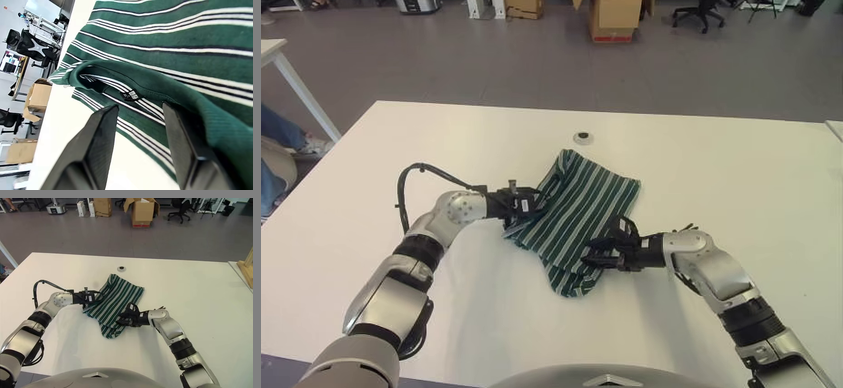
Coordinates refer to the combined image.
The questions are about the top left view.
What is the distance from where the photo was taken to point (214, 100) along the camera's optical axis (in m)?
0.086

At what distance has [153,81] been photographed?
101 millimetres

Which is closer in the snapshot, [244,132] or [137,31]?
[244,132]

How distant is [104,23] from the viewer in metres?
0.210

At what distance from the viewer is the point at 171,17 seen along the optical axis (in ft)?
0.405

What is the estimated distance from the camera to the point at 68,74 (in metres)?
0.169

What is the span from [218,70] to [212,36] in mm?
33

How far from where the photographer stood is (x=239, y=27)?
0.310ft

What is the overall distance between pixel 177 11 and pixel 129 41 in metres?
0.063

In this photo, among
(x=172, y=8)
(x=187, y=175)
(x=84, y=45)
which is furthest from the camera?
(x=84, y=45)

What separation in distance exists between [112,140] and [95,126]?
0.023 meters

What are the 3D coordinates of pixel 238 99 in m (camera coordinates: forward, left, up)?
(0.082, -0.075, 0.001)

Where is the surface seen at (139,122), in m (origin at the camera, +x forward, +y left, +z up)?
(0.123, -0.010, -0.022)

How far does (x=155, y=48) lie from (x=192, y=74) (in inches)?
1.99

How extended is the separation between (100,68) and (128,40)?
2.17 inches

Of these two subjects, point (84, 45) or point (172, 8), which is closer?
point (172, 8)

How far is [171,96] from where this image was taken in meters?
0.093

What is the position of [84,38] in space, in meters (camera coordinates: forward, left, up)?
(0.231, 0.088, 0.121)

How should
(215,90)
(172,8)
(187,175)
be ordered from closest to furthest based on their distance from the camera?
(187,175) → (215,90) → (172,8)

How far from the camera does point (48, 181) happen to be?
0.152 ft

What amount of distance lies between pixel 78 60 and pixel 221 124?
23.7cm

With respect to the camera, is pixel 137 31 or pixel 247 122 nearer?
pixel 247 122

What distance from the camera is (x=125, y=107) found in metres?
0.136
